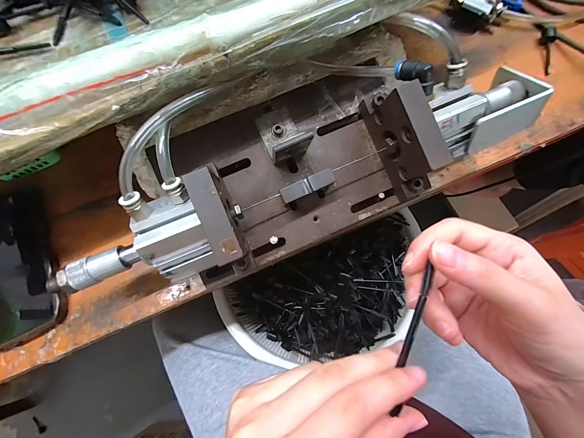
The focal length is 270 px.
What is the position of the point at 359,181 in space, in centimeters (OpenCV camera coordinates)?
(6.8, -3.7, 27.8)

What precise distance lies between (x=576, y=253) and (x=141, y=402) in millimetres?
1492

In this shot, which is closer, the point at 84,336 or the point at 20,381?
the point at 84,336

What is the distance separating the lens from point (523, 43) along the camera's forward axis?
1.181ft

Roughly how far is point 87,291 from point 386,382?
0.296 m

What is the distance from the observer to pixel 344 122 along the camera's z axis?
281mm

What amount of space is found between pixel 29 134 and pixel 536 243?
128.3 cm

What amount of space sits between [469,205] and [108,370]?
1.343m

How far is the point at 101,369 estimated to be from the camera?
90.0 cm

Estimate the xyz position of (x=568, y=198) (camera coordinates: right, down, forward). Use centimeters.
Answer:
(72.3, -5.4, 71.8)

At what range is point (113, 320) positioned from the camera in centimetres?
27.5

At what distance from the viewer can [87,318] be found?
0.276m

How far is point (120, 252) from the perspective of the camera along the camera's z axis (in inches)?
8.81

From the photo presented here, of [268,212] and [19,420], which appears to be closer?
[268,212]

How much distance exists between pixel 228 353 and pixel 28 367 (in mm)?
223

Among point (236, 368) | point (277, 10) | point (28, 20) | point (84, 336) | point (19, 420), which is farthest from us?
point (19, 420)

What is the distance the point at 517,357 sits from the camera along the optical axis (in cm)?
16.3

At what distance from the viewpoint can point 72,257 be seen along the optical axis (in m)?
0.299

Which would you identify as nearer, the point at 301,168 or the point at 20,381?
the point at 301,168

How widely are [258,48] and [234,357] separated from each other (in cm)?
39.2

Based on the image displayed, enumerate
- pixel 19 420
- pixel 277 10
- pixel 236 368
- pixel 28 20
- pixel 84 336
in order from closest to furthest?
pixel 277 10, pixel 28 20, pixel 84 336, pixel 236 368, pixel 19 420

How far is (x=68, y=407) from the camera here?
843 mm

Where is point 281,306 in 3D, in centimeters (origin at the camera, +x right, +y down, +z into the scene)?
(-1.6, 13.8, 43.2)
